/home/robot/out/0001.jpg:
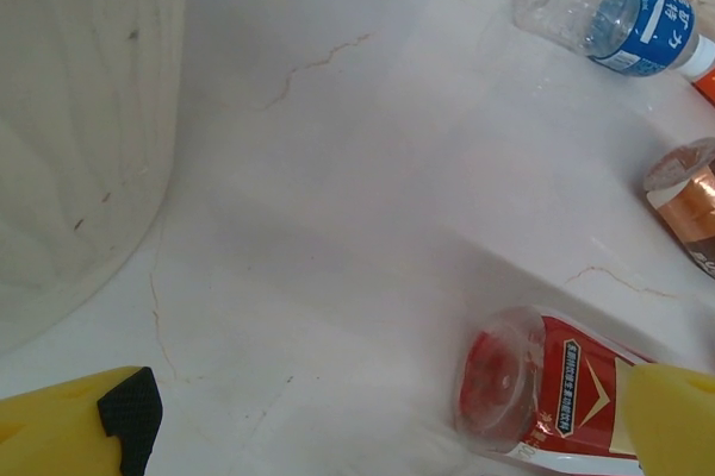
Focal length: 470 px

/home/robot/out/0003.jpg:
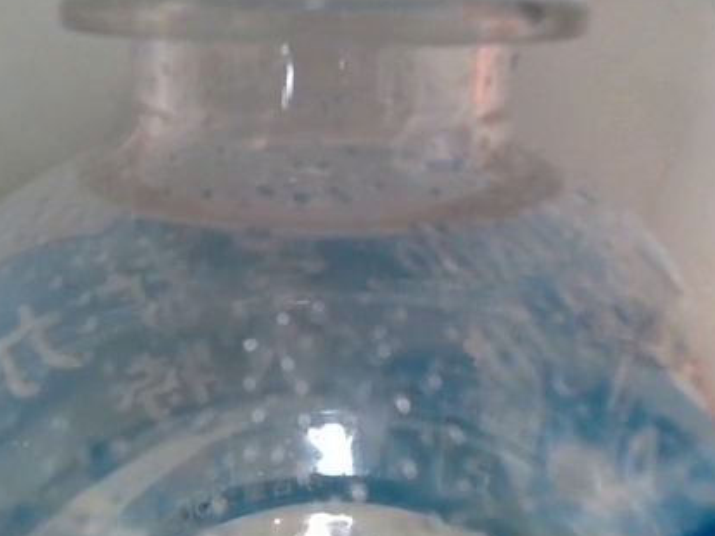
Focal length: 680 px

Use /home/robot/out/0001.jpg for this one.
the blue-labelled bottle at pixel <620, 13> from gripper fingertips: 347 mm
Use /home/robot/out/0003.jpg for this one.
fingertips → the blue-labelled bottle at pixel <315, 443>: 13 mm
